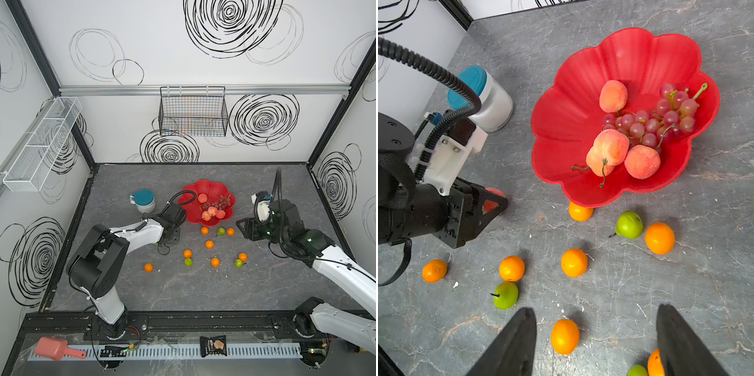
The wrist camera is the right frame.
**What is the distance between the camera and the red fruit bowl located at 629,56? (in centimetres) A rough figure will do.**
Roughly 35 cm

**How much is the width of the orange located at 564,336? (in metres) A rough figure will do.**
Roughly 0.03 m

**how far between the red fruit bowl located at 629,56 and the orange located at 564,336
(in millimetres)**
Roughly 359 mm

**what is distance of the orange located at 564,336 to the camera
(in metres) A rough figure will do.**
Roughly 0.25 m

